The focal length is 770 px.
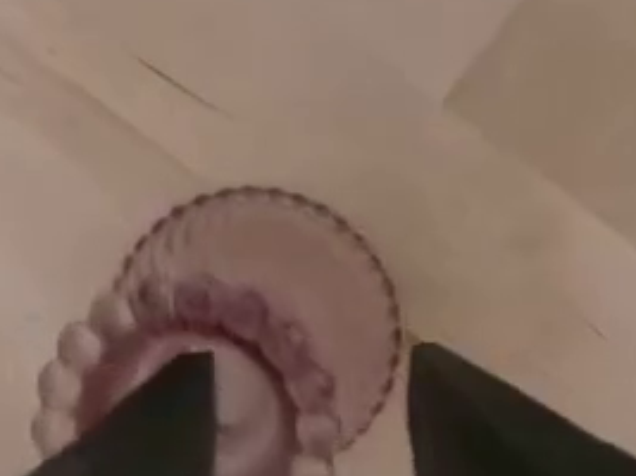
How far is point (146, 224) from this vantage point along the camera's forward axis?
7.35 inches

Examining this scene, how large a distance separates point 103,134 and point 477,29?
9.3cm

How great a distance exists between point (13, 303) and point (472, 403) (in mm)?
136

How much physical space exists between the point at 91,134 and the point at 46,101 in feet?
0.047

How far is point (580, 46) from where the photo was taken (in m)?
0.185

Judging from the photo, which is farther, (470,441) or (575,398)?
(575,398)

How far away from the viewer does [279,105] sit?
0.186 meters

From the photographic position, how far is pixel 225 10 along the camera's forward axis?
18.6 cm

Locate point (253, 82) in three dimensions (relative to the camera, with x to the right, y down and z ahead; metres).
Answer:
(-0.016, -0.037, 0.186)

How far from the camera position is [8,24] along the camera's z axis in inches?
7.34

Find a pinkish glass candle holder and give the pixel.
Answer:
(251, 298)

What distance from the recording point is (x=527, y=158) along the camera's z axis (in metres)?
0.185

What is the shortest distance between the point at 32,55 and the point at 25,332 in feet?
0.226

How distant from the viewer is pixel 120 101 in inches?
7.34

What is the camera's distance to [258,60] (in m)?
0.186

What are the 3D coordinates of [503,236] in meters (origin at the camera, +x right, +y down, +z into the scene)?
(0.043, 0.000, 0.186)

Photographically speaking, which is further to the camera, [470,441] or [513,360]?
[513,360]
